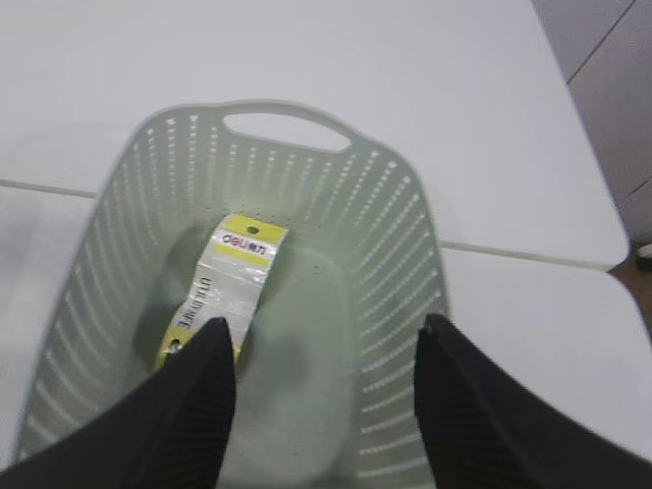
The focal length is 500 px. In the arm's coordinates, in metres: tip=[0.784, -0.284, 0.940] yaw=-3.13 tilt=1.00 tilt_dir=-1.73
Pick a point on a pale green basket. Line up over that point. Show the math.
Pale green basket: at (398, 235)
Going straight down, the gripper lands at: (233, 438)
Gap right in the picture ≈ 0.069 m
Gap up in the picture ≈ 0.090 m
Picture right, in the arm's axes = (cos(yaw), sin(yaw)) = (cos(-3.13), sin(-3.13)) = (-1.000, -0.012)
Picture up, in the arm's axes = (-sin(yaw), cos(yaw)) = (0.012, -1.000)
Move = gap right × picture right + gap up × picture up = 0.069 × (-1.000, -0.012) + 0.090 × (0.012, -1.000) = (-0.068, -0.091) m
Target = tip + move = (0.784, -0.284) + (-0.068, -0.091) = (0.716, -0.375) m
Distance to move = √((-0.068)² + (-0.091)²) = 0.114 m
Already lined up (within 0.02 m)? 0.114 ≥ 0.02, so no
